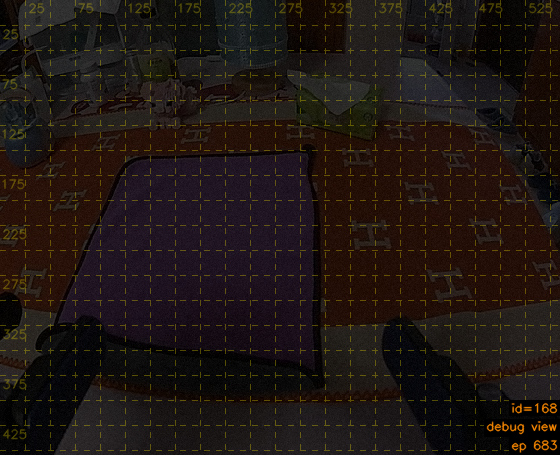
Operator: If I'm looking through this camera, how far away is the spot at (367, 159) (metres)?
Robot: approx. 0.51 m
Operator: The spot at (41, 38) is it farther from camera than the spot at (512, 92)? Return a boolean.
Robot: false
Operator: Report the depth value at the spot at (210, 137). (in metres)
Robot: approx. 0.55 m
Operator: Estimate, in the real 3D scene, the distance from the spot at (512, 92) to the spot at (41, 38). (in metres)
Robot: approx. 3.12 m
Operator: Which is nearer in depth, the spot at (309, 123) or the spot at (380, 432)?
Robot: the spot at (380, 432)
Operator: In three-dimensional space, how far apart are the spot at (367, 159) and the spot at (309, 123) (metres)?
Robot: approx. 0.12 m
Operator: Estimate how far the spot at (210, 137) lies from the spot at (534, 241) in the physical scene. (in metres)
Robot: approx. 0.53 m
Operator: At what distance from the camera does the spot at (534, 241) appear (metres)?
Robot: approx. 0.40 m
